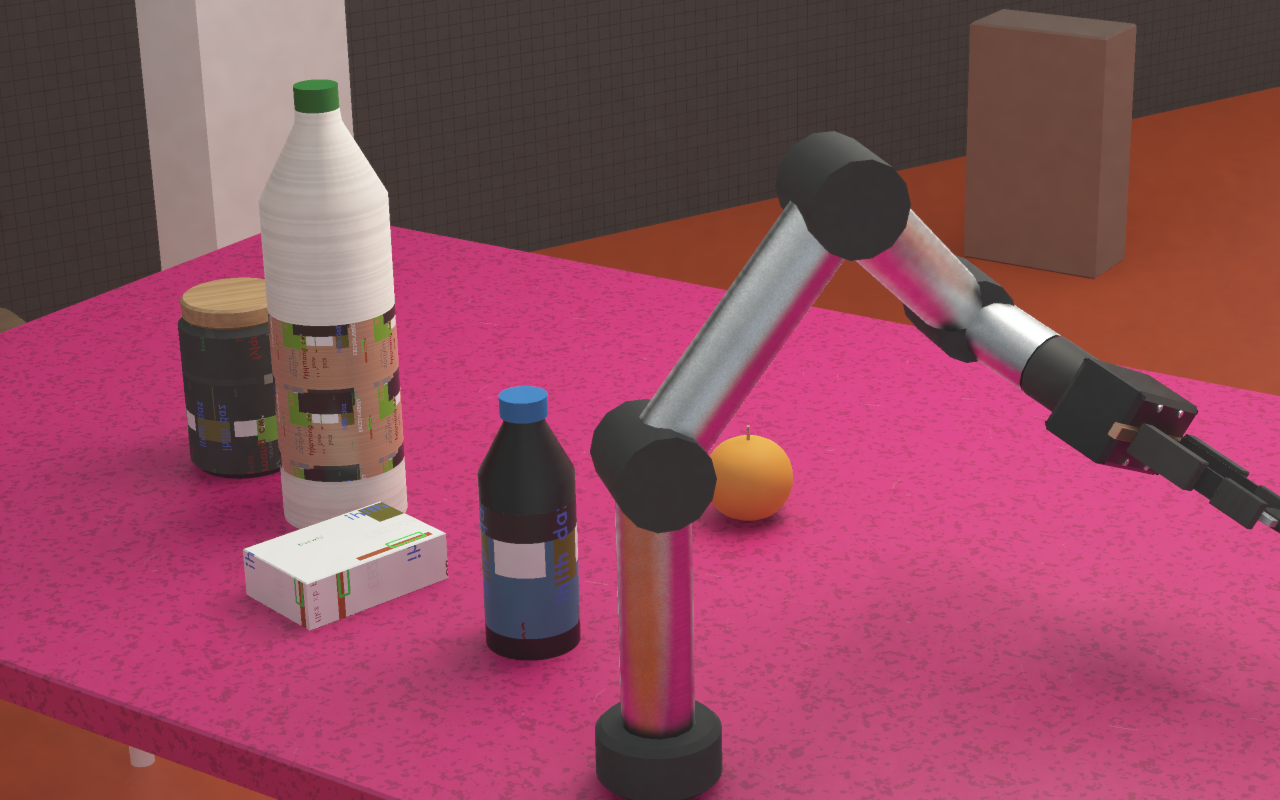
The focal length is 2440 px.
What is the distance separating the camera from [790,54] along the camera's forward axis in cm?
489.4

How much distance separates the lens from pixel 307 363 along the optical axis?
1663 millimetres

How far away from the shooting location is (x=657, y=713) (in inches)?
53.15

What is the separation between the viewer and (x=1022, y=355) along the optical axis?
4.974ft

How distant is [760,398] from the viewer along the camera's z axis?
1.933 m

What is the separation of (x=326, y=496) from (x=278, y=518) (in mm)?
57

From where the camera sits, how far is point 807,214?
1.265 meters

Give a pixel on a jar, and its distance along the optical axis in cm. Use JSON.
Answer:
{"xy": [229, 378], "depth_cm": 176.9}

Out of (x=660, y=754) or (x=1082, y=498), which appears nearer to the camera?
(x=660, y=754)

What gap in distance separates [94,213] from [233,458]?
2473 mm

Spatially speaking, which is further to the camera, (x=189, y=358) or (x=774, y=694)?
(x=189, y=358)

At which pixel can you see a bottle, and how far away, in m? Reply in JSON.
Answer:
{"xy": [528, 534], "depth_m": 1.491}

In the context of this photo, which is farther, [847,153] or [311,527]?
[311,527]

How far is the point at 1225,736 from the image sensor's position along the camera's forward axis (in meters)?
1.415

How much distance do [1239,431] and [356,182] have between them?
2.292ft

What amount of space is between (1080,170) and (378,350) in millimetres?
2917

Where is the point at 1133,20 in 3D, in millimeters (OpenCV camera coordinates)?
(1093, -841, 5403)

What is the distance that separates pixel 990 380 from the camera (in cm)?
195.8

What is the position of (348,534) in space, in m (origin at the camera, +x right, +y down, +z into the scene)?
(-0.194, 0.090, 1.624)
